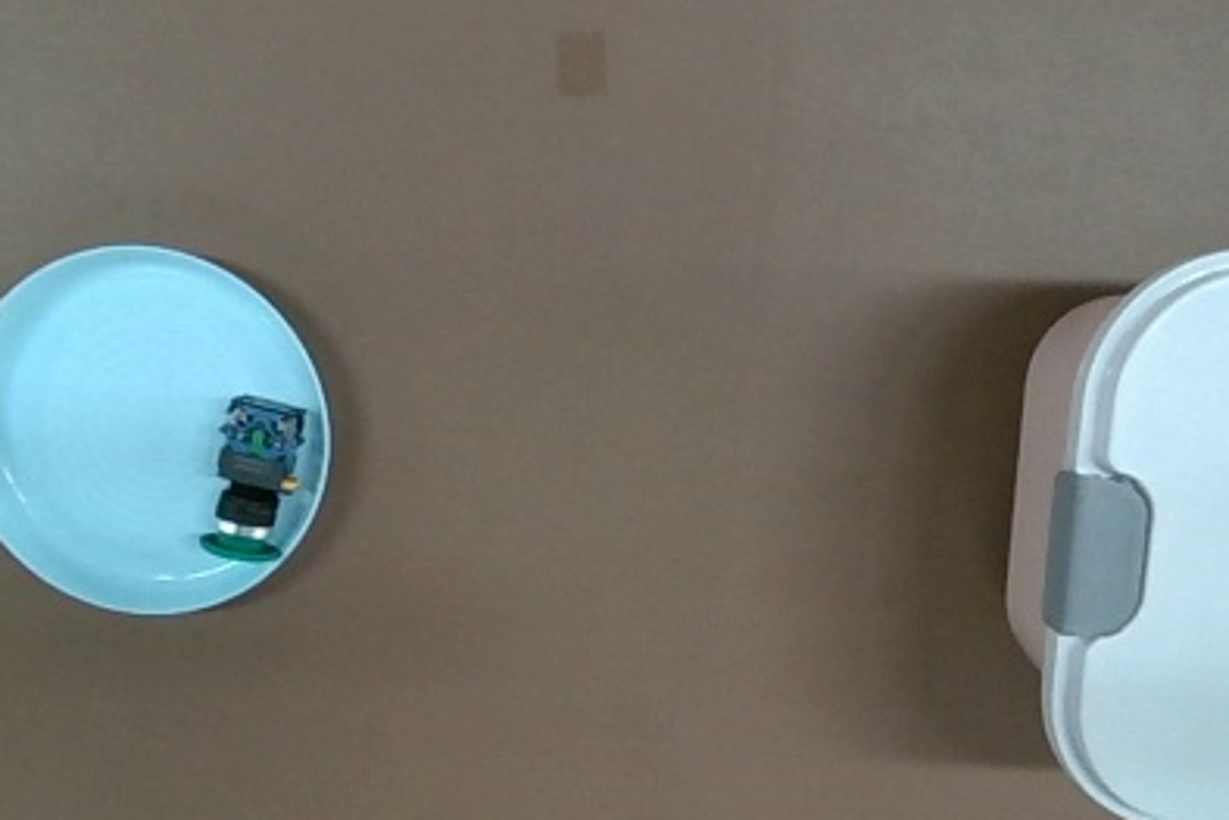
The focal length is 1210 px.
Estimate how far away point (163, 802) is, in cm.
64.7
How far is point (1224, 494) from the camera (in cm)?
46.7
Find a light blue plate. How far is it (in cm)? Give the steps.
Location: (101, 372)
Edges: (143, 247), (143, 612)
Apparent size = 612 − 247 = 365 px
Physical size ≈ 18.2 cm
Depth = focal length × physical size ÷ apparent size = 1210 × 18.2 ÷ 365 = 60.3 cm
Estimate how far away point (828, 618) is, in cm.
63.2
